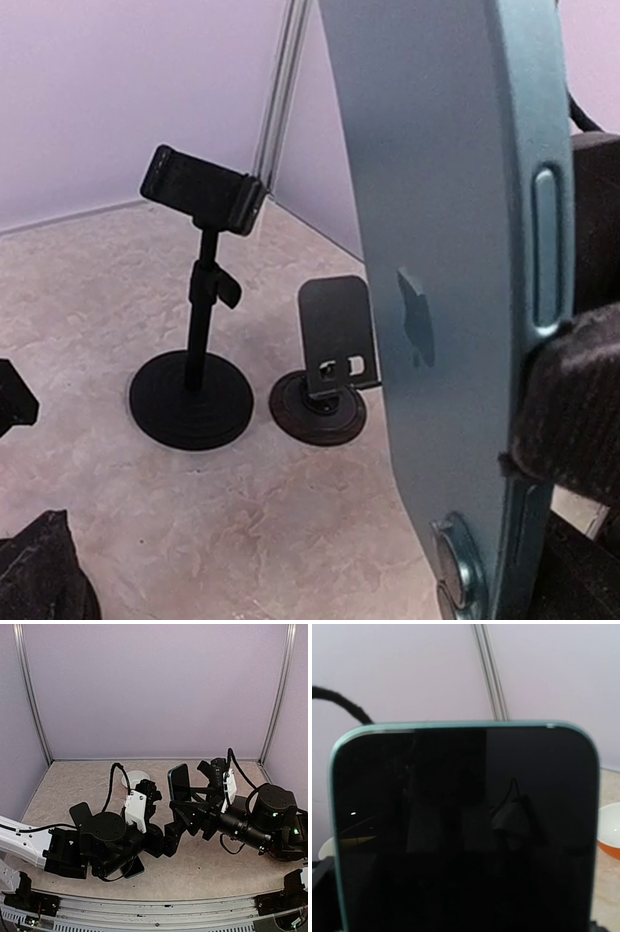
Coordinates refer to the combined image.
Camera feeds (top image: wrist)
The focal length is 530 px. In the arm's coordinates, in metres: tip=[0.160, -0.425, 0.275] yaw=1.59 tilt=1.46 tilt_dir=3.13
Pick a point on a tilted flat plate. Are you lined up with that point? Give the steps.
Tilted flat plate: at (325, 372)
Going straight down, the gripper lands at: (292, 541)
Offset right in the image ≈ 0.074 m
Offset up in the image ≈ 0.273 m
Image right, in the arm's axes = (cos(yaw), sin(yaw)) = (cos(1.59), sin(1.59)) = (-0.019, 1.000)
Image up, in the arm's axes = (-sin(yaw), cos(yaw)) = (-1.000, -0.019)
Move = offset right * image right + offset up * image up = 0.074 * (-0.019, 1.000) + 0.273 * (-1.000, -0.019) = (-0.274, 0.069) m
Goal = tip + move = (0.160, -0.425) + (-0.274, 0.069) = (-0.114, -0.356) m
Length of the move = sqrt((-0.274)^2 + 0.069^2) = 0.283 m
Lined up (within 0.02 m)? 0.283 >= 0.02, so no
